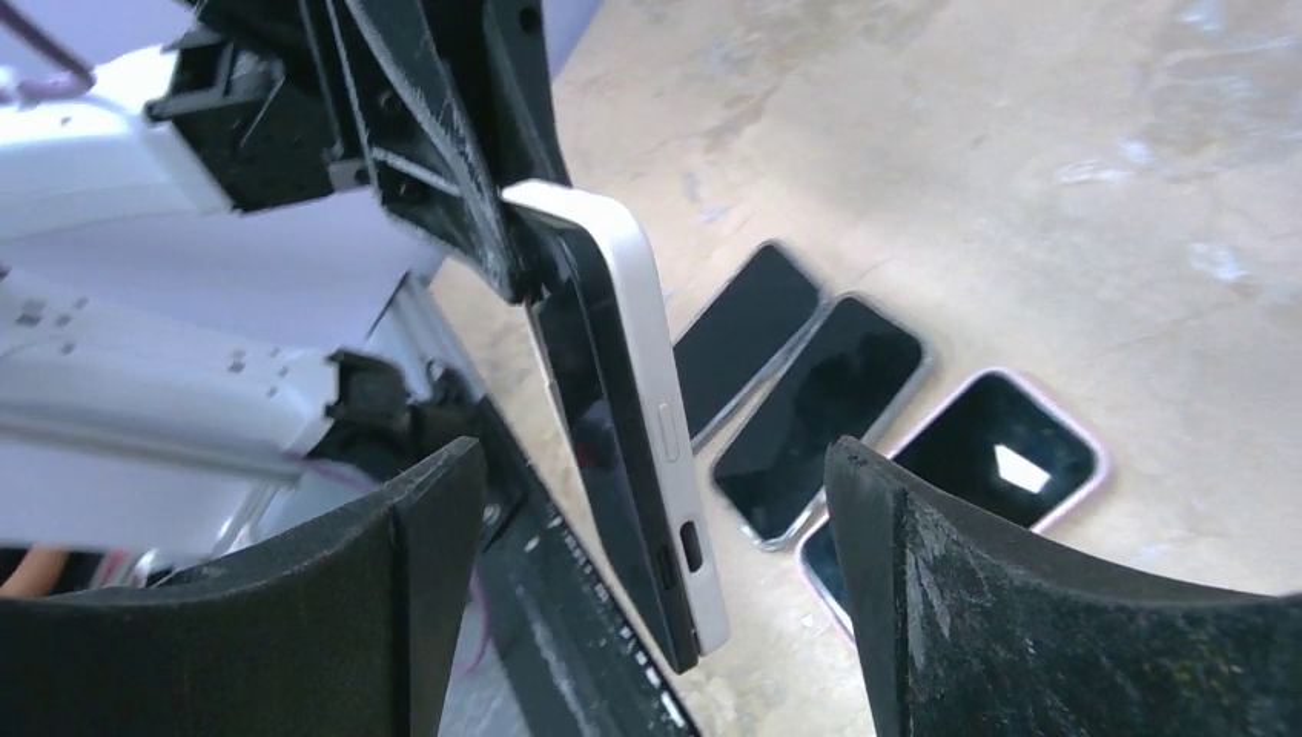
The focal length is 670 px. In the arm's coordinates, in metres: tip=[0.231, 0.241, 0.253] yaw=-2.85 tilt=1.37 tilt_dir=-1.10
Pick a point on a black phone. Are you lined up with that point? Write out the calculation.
Black phone: pixel (730, 349)
Going straight down, the gripper lands at: (987, 564)
Gap right in the image ≈ -0.131 m
Gap up in the image ≈ 0.150 m
Image right, in the arm's axes = (cos(yaw), sin(yaw)) = (cos(-2.85), sin(-2.85)) = (-0.958, -0.287)
Image up, in the arm's axes = (-sin(yaw), cos(yaw)) = (0.287, -0.958)
Move = gap right × image right + gap up × image up = -0.131 × (-0.958, -0.287) + 0.150 × (0.287, -0.958) = (0.169, -0.106) m
Target = tip + move = (0.231, 0.241) + (0.169, -0.106) = (0.400, 0.135) m
Length of the move = √(0.169² + (-0.106)²) = 0.199 m
Lined up (within 0.02 m)? 0.199 ≥ 0.02, so no
